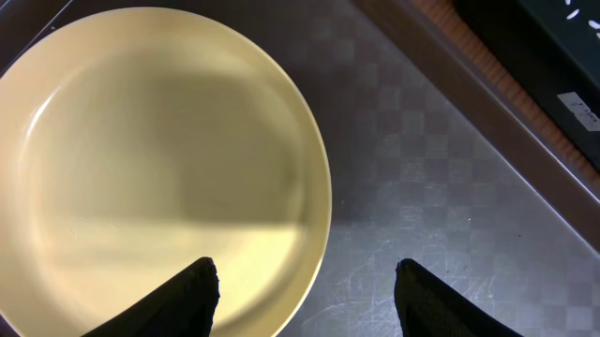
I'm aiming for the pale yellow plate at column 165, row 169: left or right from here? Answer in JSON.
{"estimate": "left"}
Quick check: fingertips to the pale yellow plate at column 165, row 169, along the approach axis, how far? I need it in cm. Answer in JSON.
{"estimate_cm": 8.2}
